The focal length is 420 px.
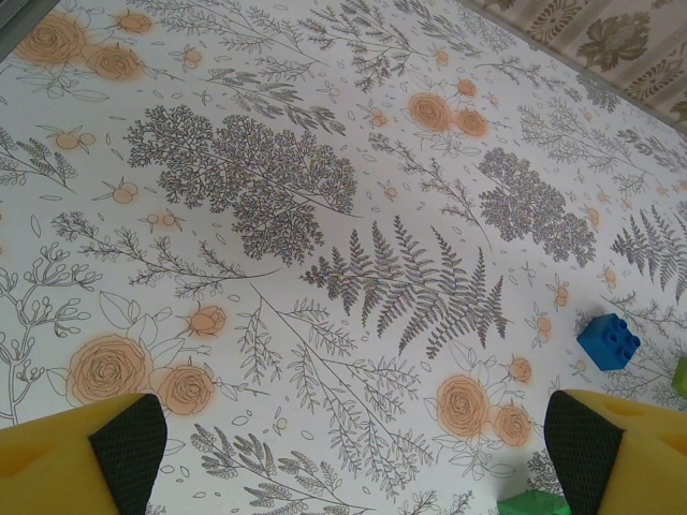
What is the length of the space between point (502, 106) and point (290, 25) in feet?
0.68

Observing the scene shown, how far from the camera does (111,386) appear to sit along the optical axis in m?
0.22

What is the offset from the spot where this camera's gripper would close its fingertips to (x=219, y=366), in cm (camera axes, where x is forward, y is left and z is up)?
(14.6, 7.5, -2.8)

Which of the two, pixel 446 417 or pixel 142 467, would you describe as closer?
pixel 142 467

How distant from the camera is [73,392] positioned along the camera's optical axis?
21.4cm

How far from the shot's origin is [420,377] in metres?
0.28

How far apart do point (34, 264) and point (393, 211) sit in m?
0.23

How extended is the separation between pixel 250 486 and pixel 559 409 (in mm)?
192

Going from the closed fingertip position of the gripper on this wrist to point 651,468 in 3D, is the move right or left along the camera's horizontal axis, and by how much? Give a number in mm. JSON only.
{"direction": "right", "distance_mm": 44}

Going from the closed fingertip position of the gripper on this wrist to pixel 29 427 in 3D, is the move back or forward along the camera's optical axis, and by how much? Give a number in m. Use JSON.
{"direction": "back", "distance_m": 0.020}

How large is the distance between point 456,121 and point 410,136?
0.175 ft

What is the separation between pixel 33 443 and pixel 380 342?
221mm

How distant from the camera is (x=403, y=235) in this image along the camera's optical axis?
1.015 ft

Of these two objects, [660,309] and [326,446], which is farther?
[660,309]

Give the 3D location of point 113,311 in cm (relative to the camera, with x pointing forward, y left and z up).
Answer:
(23.2, 13.0, -3.0)

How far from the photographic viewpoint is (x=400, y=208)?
0.32 metres

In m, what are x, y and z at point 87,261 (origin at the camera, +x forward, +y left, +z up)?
(0.236, 0.148, -0.002)

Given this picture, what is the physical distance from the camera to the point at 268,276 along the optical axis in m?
0.27

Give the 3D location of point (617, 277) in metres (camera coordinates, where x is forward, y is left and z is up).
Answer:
(0.367, -0.240, -0.017)

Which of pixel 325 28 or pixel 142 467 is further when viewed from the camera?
pixel 325 28

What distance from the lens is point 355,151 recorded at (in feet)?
1.05

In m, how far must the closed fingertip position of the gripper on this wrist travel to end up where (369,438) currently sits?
0.18

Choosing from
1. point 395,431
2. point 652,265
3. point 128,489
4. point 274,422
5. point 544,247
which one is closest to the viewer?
point 128,489

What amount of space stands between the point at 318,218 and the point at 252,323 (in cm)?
8.6

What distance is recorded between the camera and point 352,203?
0.30 meters

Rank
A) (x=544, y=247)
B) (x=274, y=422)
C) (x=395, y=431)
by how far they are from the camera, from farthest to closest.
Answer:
(x=544, y=247) > (x=395, y=431) > (x=274, y=422)

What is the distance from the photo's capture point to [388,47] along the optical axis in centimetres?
36.9
